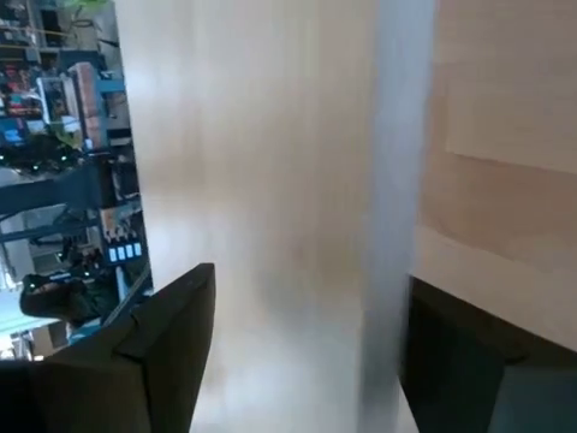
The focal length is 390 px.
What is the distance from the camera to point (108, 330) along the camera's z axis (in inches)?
2.57

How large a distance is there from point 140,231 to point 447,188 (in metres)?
2.03

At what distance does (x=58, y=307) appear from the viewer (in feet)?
7.41

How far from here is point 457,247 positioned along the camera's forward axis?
0.746ft

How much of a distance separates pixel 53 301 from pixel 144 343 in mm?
2616

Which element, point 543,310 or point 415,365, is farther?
point 543,310

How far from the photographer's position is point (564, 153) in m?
0.17

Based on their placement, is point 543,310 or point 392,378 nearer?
point 392,378

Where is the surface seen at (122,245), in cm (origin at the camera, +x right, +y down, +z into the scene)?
(-88.4, 15.5, 201.3)

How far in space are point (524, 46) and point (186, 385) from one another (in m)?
0.19

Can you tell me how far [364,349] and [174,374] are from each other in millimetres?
39

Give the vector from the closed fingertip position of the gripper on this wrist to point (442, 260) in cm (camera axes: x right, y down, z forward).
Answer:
(8.8, 0.8, 12.7)

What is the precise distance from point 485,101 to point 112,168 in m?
0.58

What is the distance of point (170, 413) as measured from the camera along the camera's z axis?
0.07 meters

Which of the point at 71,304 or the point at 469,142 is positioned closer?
the point at 469,142

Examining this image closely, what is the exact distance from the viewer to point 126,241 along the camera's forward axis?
2022mm

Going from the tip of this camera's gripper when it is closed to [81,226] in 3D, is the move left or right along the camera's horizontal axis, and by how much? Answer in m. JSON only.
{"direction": "left", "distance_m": 1.137}

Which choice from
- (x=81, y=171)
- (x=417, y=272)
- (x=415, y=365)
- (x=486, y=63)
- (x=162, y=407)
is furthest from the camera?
(x=81, y=171)

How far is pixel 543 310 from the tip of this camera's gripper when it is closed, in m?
0.15

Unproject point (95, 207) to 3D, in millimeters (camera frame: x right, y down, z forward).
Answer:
(-311, -15, 607)

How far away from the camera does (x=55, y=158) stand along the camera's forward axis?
2.08 m

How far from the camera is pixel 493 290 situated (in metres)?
0.21

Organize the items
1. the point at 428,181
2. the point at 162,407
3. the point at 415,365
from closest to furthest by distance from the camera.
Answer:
the point at 162,407, the point at 415,365, the point at 428,181

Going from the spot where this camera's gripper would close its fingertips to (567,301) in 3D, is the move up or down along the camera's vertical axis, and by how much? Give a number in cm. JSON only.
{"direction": "down", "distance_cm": 2.1}

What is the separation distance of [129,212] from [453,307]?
210.4cm

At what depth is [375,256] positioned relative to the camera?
0.254 ft

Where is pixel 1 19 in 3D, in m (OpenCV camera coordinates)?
(-2.520, -1.730, 3.228)
